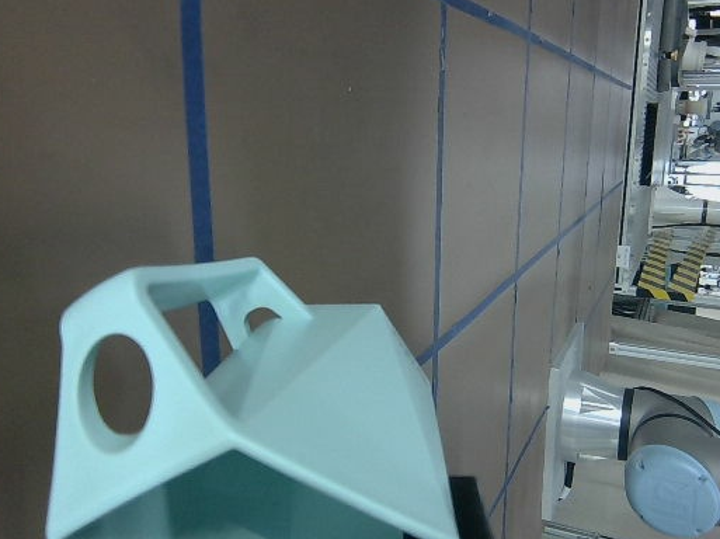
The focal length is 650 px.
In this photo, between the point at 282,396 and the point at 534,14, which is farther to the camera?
the point at 534,14

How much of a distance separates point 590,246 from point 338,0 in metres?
1.026

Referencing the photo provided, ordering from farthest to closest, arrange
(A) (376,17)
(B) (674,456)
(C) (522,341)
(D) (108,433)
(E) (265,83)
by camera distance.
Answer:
(B) (674,456) → (C) (522,341) → (A) (376,17) → (E) (265,83) → (D) (108,433)

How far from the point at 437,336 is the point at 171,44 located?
31.2 cm

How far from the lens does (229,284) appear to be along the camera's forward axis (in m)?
0.187

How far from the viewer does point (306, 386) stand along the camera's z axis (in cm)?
13.9

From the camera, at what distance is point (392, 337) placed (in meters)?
0.190

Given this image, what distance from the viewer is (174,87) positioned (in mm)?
215

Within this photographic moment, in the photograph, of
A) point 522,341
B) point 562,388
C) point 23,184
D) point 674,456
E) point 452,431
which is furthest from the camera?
point 562,388

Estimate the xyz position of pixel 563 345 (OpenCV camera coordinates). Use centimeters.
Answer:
(32.8, 12.3, 103.4)

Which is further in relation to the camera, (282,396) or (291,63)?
(291,63)

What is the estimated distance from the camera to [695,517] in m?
0.809

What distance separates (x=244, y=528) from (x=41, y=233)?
3.81 inches

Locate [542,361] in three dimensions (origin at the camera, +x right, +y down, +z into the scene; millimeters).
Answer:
(251, 127, 884)

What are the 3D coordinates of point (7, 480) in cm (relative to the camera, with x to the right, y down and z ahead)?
(-9.3, 5.6, 17.4)

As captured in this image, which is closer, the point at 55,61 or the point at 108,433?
the point at 108,433

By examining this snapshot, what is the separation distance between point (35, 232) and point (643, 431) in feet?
3.064

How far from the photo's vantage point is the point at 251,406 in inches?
4.89

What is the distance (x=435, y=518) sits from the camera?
12.8cm

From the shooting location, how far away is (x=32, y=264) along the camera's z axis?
175 millimetres

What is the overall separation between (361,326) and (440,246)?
28.3 cm

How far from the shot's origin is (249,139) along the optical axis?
0.830 ft

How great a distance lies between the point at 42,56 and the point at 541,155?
2.090ft
